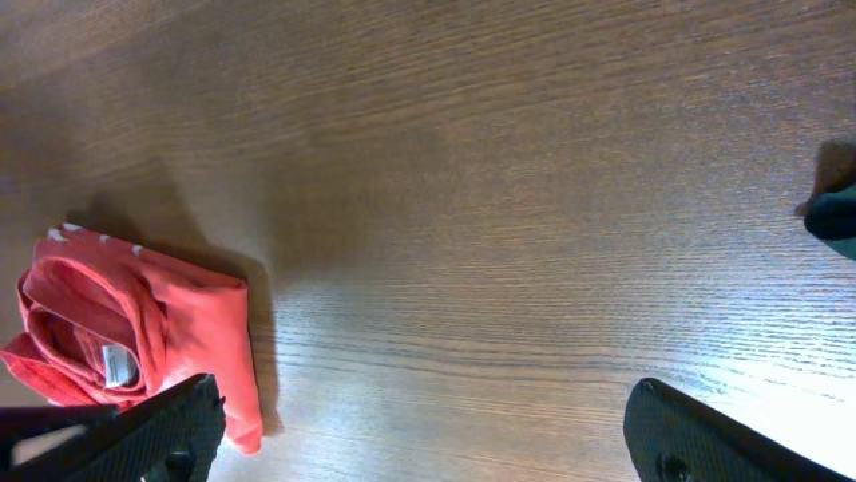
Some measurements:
- How far would the fingers have to move in a straight line to touch the small white label at x=121, y=366? Tell me briefly.
- 357 mm from the fingertips.
